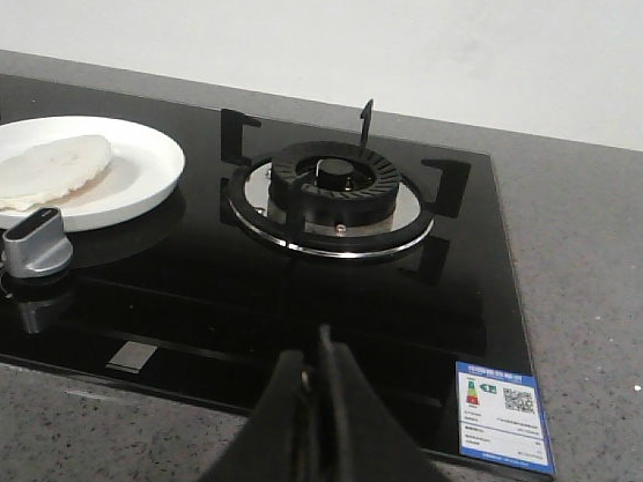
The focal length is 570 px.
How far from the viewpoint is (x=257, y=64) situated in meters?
0.719

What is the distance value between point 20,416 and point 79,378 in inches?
1.30

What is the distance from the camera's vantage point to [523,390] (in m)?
0.333

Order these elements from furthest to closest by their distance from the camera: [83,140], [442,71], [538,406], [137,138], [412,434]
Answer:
1. [442,71]
2. [137,138]
3. [83,140]
4. [538,406]
5. [412,434]

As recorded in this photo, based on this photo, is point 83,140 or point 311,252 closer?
point 311,252

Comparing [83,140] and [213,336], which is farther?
[83,140]

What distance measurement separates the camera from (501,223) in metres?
0.503

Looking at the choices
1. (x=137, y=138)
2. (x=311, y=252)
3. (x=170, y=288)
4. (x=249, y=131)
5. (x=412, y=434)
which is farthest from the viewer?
(x=249, y=131)

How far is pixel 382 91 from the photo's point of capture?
716 millimetres

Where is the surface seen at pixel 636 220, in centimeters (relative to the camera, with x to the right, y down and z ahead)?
(29.6, -2.0, 54.9)

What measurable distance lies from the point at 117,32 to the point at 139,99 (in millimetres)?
136

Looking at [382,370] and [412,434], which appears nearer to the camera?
[412,434]

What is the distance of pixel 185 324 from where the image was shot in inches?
13.61

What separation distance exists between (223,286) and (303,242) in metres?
0.073

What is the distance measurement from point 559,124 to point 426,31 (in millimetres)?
200

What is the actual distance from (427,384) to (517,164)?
1.230 feet

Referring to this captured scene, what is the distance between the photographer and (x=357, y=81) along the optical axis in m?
0.713

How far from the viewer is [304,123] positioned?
2.174 ft

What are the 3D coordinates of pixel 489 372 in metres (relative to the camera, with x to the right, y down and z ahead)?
(0.099, 0.078, 0.341)

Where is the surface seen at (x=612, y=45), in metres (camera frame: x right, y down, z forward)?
(0.324, -0.218, 0.648)

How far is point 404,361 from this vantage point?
1.116 ft

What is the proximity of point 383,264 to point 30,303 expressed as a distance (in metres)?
0.238

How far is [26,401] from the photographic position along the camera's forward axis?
0.290 metres
